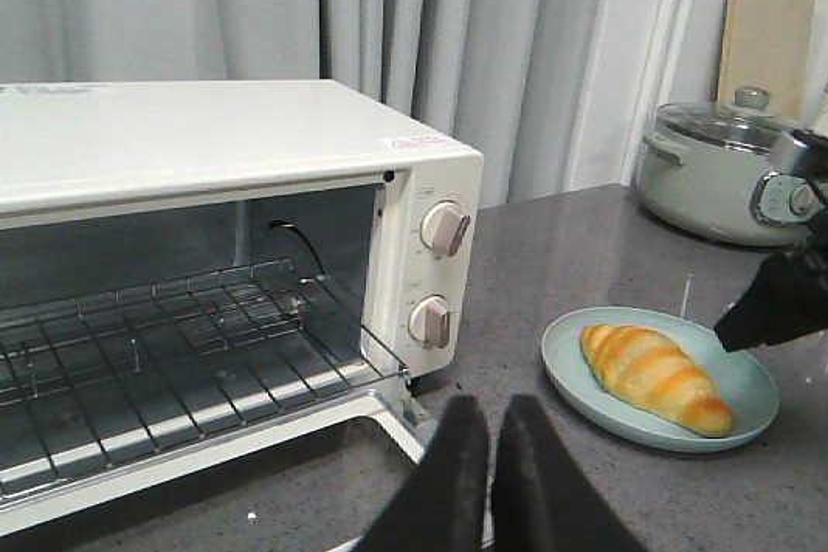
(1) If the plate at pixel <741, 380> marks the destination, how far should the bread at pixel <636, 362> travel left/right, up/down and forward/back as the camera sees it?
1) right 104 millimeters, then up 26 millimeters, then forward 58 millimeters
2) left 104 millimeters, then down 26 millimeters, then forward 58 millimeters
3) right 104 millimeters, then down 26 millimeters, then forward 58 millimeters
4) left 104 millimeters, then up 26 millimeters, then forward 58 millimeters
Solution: 3
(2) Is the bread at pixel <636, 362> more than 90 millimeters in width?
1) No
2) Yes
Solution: 1
